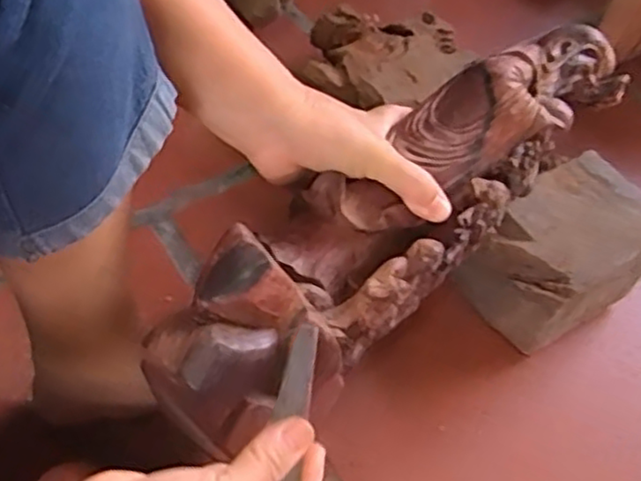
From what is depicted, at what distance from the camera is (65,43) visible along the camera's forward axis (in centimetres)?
24.2

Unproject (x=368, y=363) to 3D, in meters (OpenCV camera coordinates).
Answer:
(0.038, 0.098, 0.550)

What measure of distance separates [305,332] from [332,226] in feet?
0.259

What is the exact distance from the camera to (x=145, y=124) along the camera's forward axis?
0.325 meters

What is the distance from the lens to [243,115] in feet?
1.245

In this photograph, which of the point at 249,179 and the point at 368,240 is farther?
the point at 249,179

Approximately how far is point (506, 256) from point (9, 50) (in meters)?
0.380

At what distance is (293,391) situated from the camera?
0.345m

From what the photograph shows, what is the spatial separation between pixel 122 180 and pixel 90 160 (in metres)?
0.035

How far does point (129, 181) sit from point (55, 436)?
0.249m

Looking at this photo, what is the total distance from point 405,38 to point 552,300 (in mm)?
296

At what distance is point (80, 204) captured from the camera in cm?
30.6

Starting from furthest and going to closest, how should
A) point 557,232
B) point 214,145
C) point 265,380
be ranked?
1. point 214,145
2. point 557,232
3. point 265,380

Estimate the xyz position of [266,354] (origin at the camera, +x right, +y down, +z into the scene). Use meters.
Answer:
(-0.028, 0.059, 0.356)

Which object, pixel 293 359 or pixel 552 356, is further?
pixel 552 356

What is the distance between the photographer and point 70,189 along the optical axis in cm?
29.4

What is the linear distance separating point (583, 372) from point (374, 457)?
0.187 m

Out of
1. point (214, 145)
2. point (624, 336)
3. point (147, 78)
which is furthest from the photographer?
point (214, 145)

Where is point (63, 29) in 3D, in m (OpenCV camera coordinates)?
(-0.088, -0.072, 0.238)

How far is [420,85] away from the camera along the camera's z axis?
2.020 feet

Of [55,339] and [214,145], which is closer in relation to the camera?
[55,339]

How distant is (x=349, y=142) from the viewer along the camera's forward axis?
0.390 metres

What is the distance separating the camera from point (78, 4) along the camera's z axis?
0.240 m
